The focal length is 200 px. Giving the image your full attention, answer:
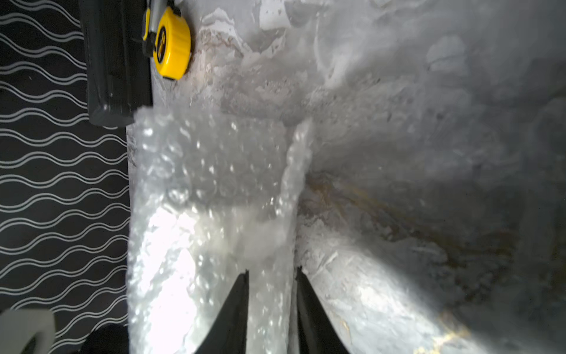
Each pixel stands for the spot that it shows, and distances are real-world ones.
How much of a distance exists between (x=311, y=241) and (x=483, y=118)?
9.8 centimetres

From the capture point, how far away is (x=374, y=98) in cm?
9.9

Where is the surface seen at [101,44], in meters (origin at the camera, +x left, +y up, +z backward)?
(0.250, 0.174, -0.283)

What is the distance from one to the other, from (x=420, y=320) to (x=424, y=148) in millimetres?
73

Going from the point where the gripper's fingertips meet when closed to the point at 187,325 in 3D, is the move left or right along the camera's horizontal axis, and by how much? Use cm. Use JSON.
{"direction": "left", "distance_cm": 4.0}

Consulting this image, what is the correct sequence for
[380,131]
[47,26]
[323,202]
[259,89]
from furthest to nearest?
[47,26] → [259,89] → [323,202] → [380,131]

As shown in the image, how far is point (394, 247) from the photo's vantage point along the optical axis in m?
0.096

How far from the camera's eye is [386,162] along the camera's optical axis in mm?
97

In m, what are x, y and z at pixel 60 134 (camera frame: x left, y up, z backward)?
(0.479, 0.083, -0.441)

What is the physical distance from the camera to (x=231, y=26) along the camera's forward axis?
17.0 centimetres

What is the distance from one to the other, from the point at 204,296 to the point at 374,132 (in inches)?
4.30

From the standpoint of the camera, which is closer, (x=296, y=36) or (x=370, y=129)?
(x=370, y=129)

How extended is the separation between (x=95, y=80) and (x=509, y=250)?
0.461 meters

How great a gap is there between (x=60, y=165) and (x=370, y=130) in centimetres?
63.7

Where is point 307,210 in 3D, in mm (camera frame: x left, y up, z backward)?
(-21, -22, -130)

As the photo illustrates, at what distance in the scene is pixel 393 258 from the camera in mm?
97

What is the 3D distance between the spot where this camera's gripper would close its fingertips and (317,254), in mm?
41

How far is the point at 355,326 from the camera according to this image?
0.368 ft

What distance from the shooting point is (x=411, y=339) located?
94 millimetres

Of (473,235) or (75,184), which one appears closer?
(473,235)

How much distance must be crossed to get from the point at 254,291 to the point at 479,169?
0.114 meters

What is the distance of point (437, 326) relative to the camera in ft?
0.284

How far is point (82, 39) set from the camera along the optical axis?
44.7 centimetres

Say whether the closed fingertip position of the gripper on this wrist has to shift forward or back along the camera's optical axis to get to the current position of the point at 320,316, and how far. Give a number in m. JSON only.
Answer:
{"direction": "back", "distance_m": 0.027}

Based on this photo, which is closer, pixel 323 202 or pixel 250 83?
pixel 323 202

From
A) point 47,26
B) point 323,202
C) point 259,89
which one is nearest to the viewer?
point 323,202

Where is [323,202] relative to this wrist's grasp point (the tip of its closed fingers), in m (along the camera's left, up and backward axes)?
(-0.029, 0.035, -0.026)
